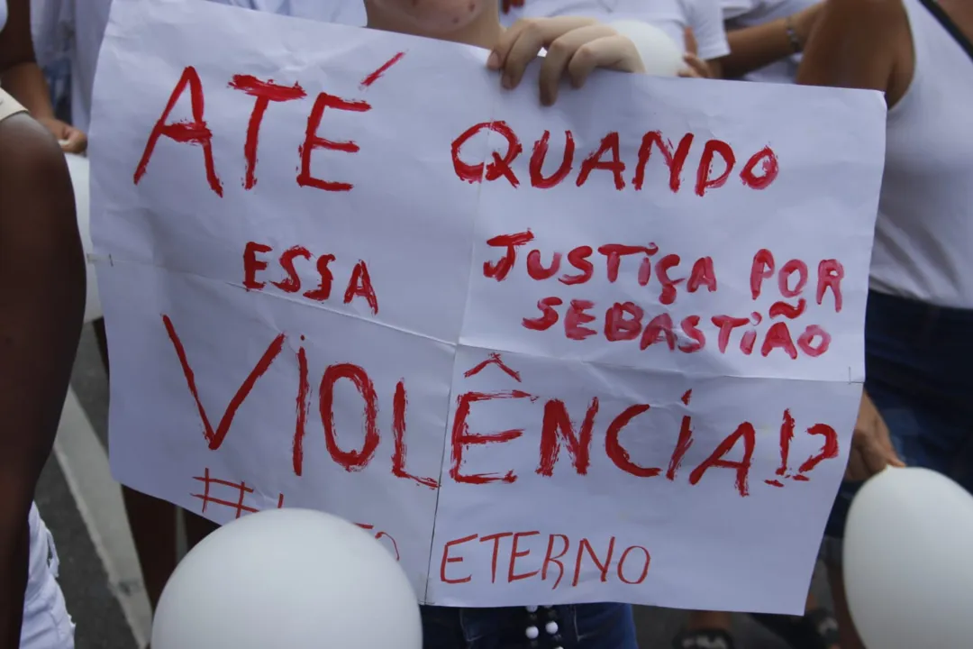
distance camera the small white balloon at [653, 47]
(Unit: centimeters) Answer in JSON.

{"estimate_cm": 126.8}

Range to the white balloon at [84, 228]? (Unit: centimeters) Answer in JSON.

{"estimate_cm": 154.4}

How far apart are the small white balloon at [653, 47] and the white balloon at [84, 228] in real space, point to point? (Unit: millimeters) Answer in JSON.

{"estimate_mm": 680}

